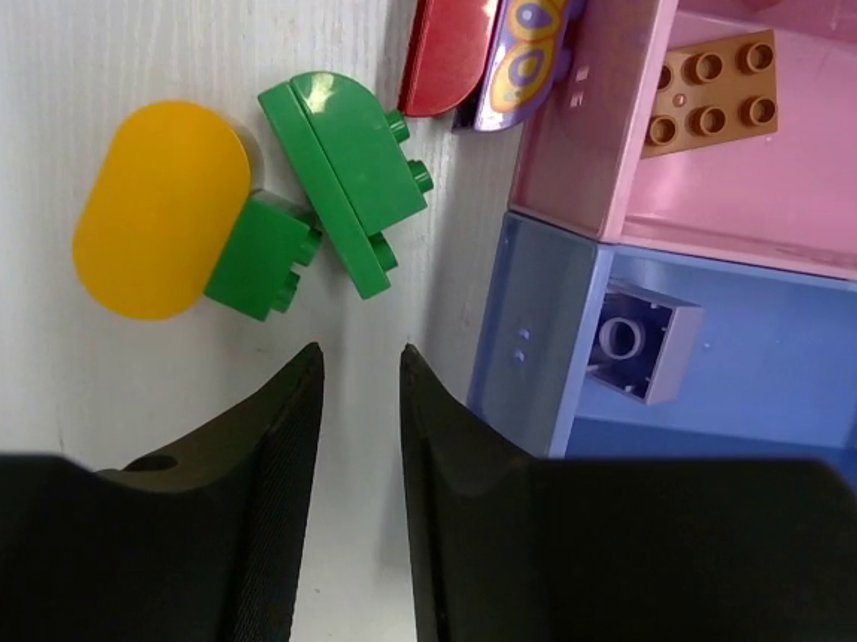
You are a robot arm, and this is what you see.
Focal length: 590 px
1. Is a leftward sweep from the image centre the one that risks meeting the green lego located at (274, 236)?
Yes.
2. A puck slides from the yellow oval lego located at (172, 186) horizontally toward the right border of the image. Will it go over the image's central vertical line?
Yes.
